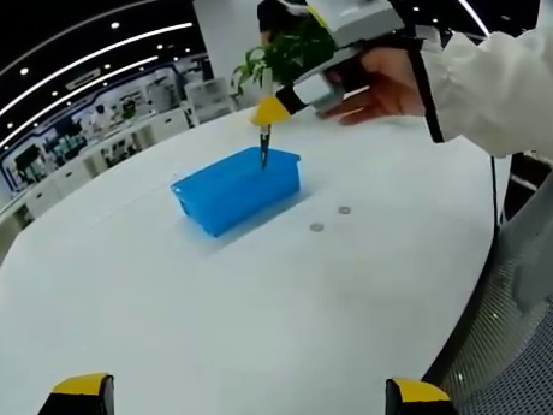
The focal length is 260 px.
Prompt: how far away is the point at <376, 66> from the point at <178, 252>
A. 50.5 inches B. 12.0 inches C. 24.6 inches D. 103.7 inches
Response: B

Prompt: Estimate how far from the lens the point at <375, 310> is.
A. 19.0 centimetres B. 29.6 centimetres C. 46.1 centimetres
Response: A

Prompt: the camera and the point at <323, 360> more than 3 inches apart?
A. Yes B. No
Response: A

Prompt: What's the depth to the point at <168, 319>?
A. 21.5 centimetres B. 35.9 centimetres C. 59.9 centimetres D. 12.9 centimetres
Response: A

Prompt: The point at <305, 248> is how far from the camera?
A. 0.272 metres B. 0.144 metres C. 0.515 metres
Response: A

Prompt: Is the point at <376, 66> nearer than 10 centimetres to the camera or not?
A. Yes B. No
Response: B

